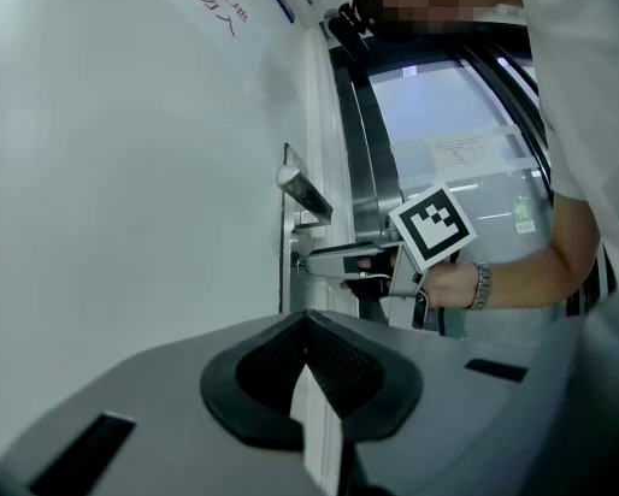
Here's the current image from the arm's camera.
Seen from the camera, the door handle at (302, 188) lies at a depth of 162 millimeters.
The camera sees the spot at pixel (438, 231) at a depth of 144 millimeters.
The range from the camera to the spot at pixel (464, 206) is 574 millimeters.
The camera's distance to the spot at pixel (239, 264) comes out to 172 millimeters.
